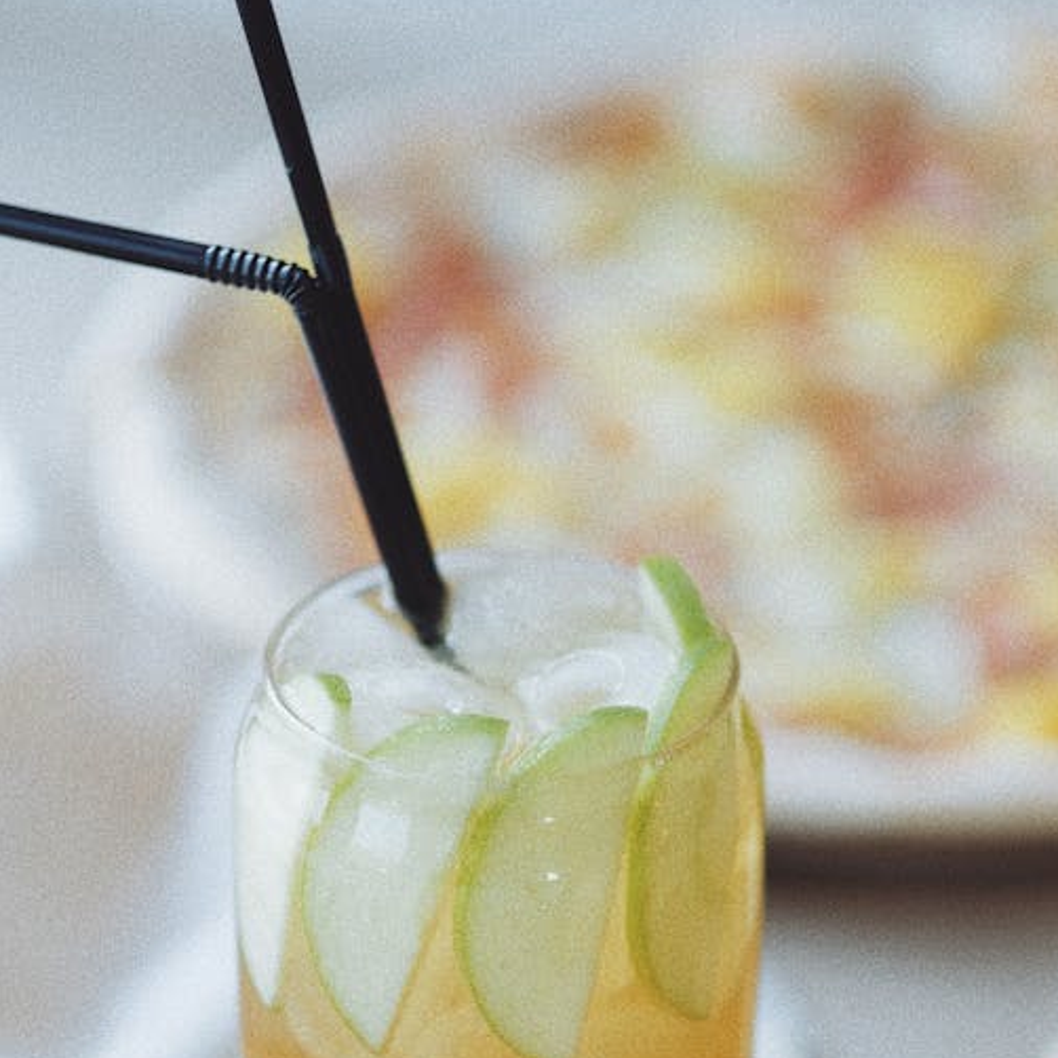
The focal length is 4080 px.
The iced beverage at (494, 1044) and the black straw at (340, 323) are 3.9 inches apart.
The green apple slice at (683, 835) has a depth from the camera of 21.8 inches.
